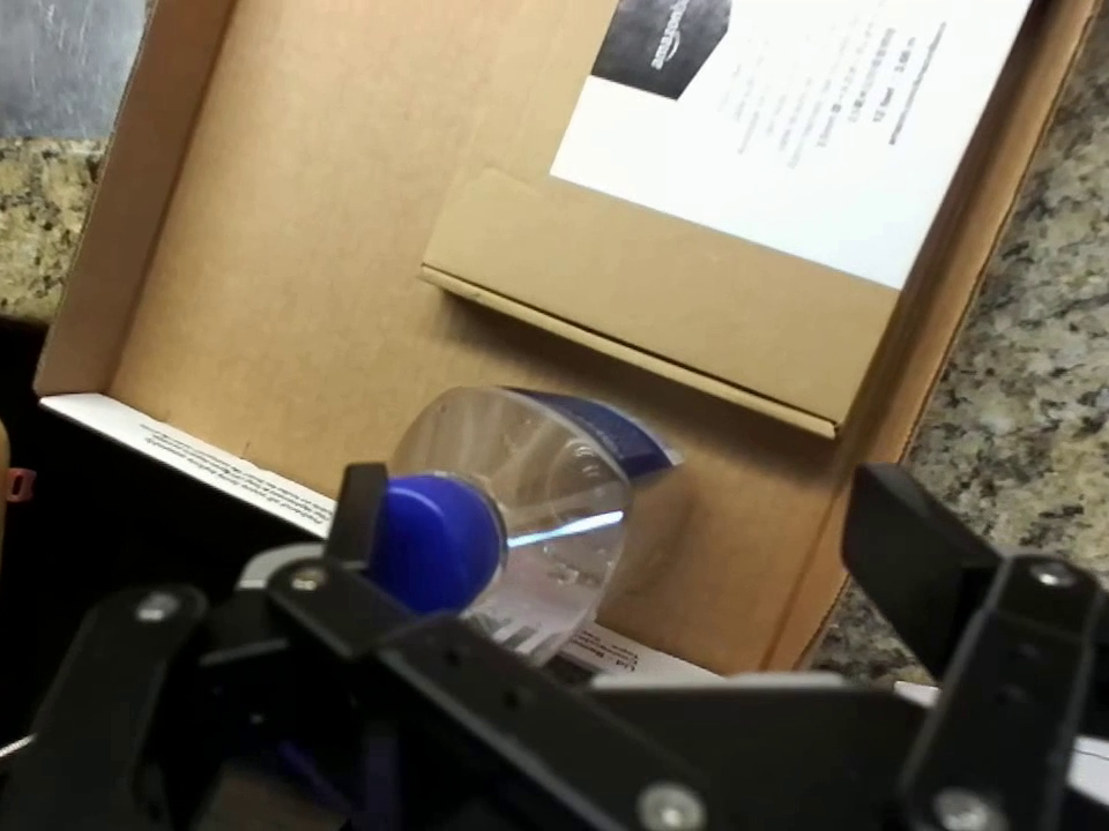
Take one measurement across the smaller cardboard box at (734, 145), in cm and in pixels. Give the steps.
Actual size ≈ 16.4 cm
Edge pixels: (499, 54), (935, 223)
Size in the image = √((935 - 499)² + (223 - 54)²) = 468 px
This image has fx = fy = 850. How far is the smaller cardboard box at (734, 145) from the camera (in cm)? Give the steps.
Depth = focal length · actual size / size in the image = 850 · 16.4 / 468 = 29.8 cm
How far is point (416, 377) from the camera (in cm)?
35.5
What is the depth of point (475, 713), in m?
0.08
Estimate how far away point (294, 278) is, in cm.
37.4
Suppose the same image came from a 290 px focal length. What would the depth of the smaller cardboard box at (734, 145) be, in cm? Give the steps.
Depth = focal length · actual size / size in the image = 290 · 16.4 / 468 = 10.2 cm
